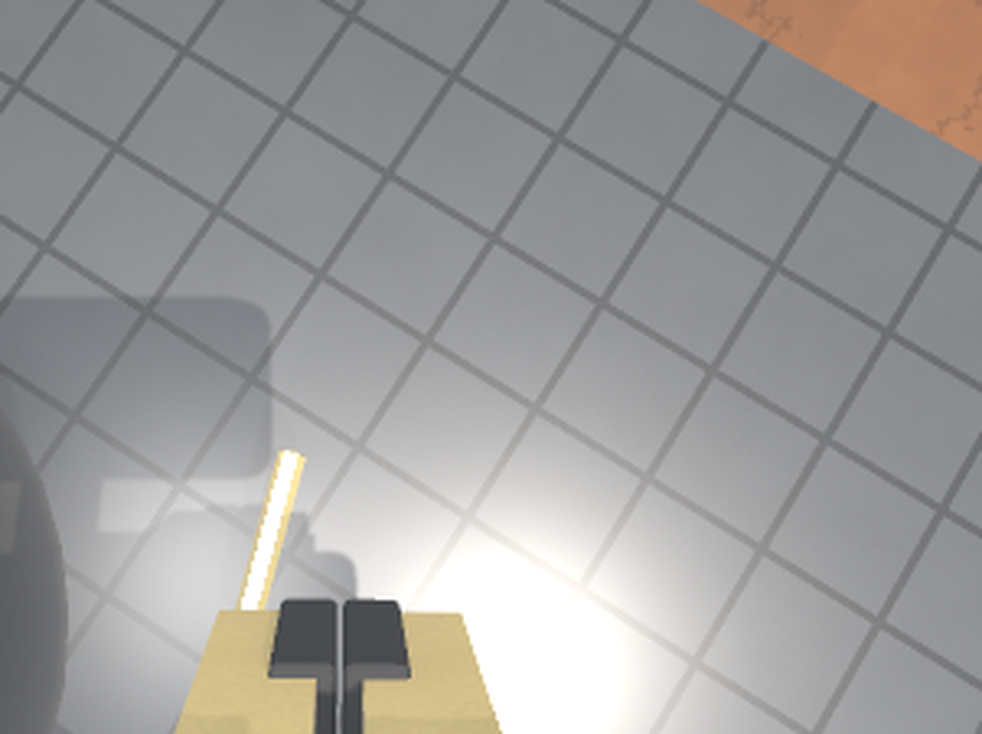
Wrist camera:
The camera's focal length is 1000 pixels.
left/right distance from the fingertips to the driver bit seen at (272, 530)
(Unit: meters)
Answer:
left: 0.019 m
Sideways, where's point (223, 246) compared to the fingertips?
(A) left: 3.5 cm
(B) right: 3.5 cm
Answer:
A
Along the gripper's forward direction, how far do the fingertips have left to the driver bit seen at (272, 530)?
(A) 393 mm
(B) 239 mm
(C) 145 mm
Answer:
C
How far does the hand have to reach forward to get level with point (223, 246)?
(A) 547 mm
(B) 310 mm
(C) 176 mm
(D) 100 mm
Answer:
C
